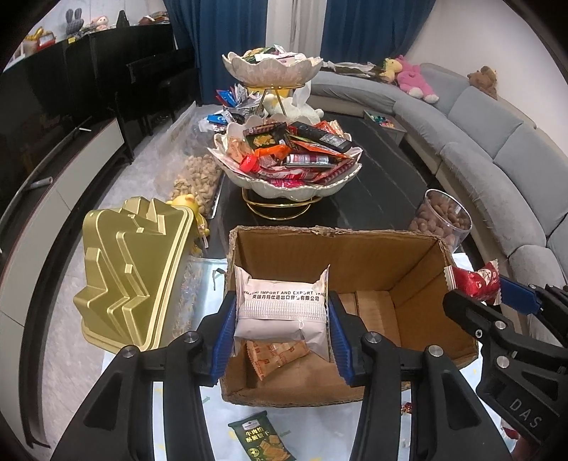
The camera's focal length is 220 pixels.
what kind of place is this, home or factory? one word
home

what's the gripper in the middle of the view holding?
a white packet with printed text

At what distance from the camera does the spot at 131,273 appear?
17.3cm

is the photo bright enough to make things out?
yes, it's well lit and things are easy to make out.

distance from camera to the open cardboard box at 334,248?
21.6cm

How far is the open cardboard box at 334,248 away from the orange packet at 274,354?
13.8cm

